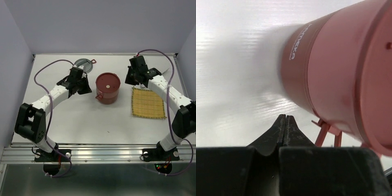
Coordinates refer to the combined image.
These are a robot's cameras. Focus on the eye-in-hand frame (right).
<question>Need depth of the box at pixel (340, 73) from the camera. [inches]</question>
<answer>4.7 inches</answer>
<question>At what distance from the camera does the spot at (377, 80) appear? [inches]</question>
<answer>4.7 inches</answer>
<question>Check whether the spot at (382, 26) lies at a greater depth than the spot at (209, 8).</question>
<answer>no</answer>
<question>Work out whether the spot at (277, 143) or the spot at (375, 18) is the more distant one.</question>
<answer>the spot at (375, 18)</answer>
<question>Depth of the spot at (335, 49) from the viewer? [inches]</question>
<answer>4.9 inches</answer>
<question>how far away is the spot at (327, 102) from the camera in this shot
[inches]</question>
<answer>5.6 inches</answer>
